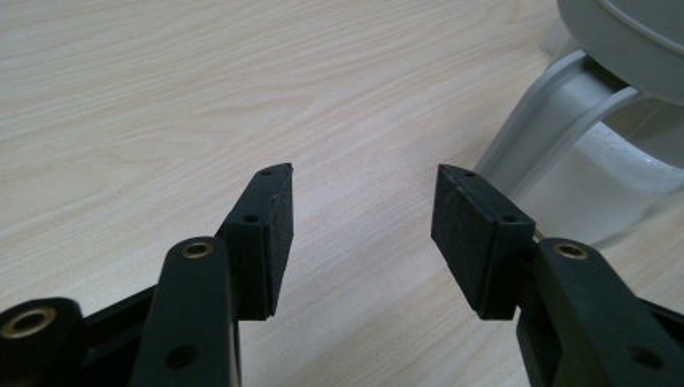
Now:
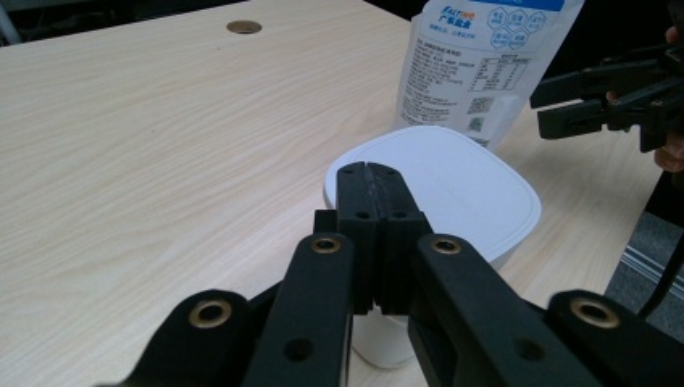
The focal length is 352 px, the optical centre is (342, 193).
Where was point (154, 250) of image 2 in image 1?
[297, 104]
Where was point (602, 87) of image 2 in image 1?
out of view
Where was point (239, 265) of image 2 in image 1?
[389, 129]
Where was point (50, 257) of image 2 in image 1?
[196, 96]
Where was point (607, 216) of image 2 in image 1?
out of view
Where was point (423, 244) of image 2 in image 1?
on the gripper
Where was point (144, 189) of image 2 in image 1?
[280, 48]
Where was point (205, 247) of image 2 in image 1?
[350, 108]
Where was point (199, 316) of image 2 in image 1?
on the gripper
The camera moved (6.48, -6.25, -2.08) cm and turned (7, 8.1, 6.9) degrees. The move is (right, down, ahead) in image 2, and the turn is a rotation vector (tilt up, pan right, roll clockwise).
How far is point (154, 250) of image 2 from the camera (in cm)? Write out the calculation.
Match in image 1: (297, 104)
Lens distortion: small
With the camera's turn undone = (297, 104) rotated by (-7, -8.1, -6.9) degrees = (239, 156)
Parallax in y = 156 − 250 = -94 px
Pixels from centre = 156 − 193 = -37 px
Depth = (focal length × move down − pixels from centre × move ahead) / parallax = (352 × (-6.25) − (-37) × (-2.08)) / (-94) = (-2200 − 76.96) / (-94) = -2276.96 / (-94) = 24.2 cm
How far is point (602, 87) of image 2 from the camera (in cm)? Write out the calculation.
Match in image 1: out of view, so can't triangulate
Depth ≈ 28.9 cm
